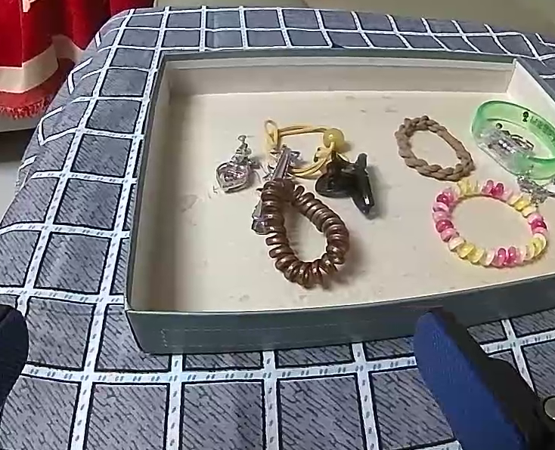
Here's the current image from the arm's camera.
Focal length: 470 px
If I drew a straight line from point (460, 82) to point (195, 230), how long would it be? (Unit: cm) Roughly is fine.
25 cm.
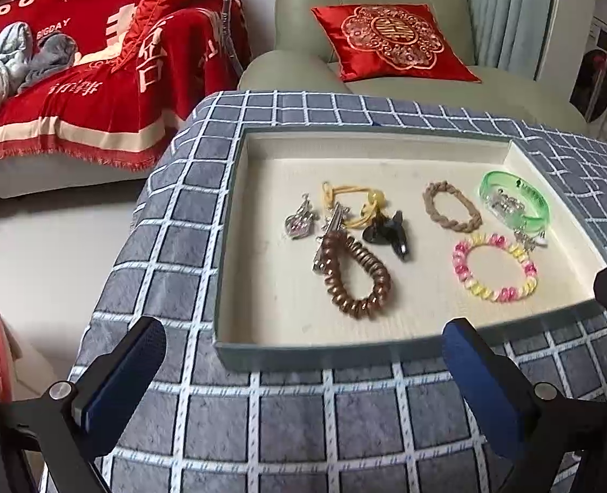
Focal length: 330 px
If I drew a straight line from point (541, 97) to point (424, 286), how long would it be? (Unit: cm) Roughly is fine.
94 cm.
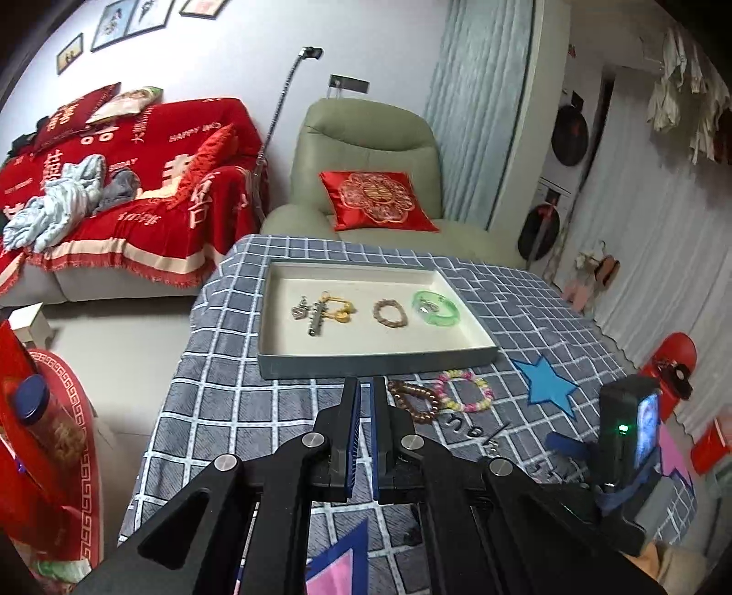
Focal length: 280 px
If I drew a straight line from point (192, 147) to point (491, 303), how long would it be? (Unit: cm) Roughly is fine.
153 cm.
